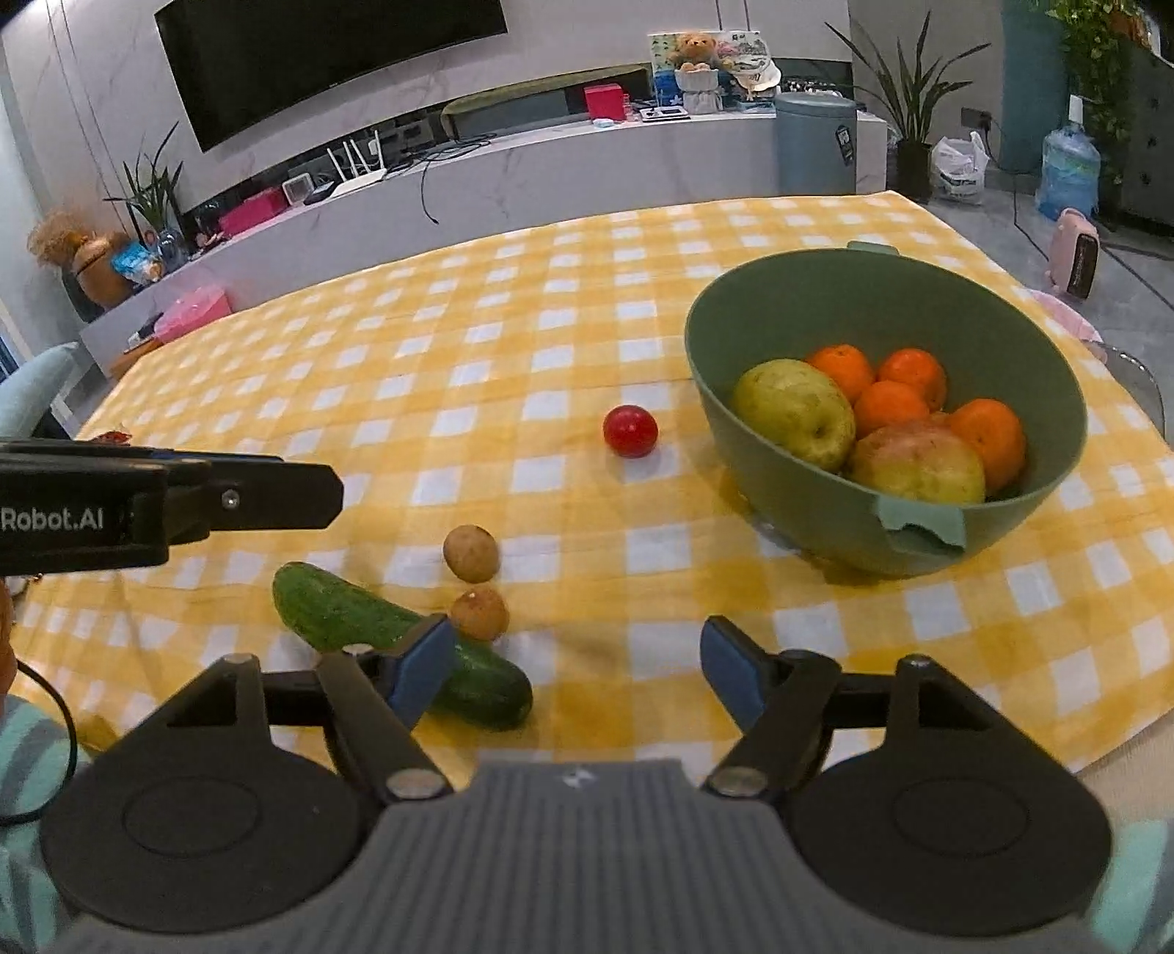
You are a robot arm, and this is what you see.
how far away is the green bowl from the camera in this shot
(in inches) Round it. 11 inches
how far between the small brown round fruit at pixel <470, 548> and the tomato at pixel <629, 428>
(in inches) Round it. 4 inches
Range to the small brown round fruit at pixel <470, 548>? (in inches) Round it. 10 inches
Distance between the green bowl at pixel <874, 299> and the green cucumber at pixel <328, 610> please
(in inches) Round it. 13 inches
How far does the green cucumber lie from the point of view of this shot? (in inches) Round it. 9 inches
Would the tomato go between two walls 2 inches apart? yes
